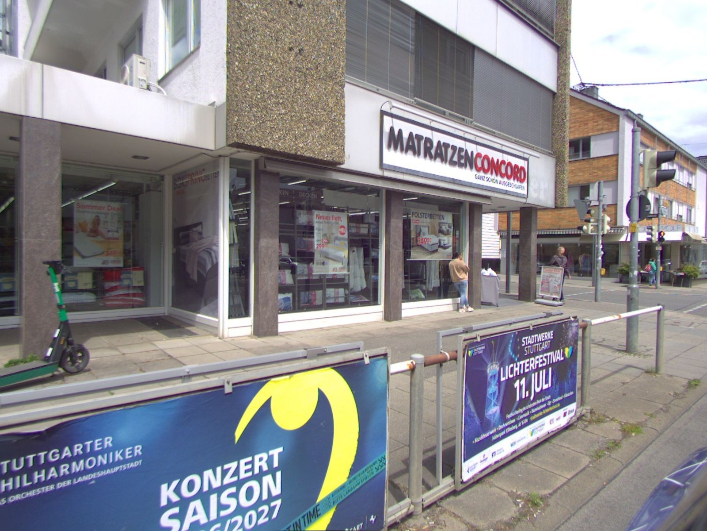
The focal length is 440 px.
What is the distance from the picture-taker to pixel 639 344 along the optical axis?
728cm

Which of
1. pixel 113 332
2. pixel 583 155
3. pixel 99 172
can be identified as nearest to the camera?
pixel 113 332

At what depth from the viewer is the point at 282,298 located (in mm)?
8636

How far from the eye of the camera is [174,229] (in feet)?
28.3

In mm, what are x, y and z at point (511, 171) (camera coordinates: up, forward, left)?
(2449, 12091, -4226)

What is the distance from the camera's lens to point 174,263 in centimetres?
860

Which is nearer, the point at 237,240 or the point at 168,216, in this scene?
the point at 237,240

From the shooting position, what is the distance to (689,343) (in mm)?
8275

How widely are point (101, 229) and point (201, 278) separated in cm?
221

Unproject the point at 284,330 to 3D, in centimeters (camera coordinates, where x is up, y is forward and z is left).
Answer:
(-112, 776, 123)

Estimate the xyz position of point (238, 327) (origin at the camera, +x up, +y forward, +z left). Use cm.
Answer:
(-99, 721, 191)

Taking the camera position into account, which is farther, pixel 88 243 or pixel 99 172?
pixel 99 172

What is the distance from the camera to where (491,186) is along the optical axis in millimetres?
11405

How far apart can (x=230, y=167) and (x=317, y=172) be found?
1909 mm

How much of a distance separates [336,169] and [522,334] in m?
4.47

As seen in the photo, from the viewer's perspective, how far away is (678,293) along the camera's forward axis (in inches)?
781

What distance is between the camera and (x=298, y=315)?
26.3 feet

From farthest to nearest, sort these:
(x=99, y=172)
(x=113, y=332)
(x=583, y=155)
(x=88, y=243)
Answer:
(x=583, y=155) > (x=99, y=172) > (x=88, y=243) > (x=113, y=332)

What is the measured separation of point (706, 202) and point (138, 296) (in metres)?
48.6

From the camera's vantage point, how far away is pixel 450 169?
10.2m

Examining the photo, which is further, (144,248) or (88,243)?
(144,248)

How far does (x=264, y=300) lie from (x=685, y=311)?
1201 centimetres

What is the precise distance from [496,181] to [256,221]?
7018mm
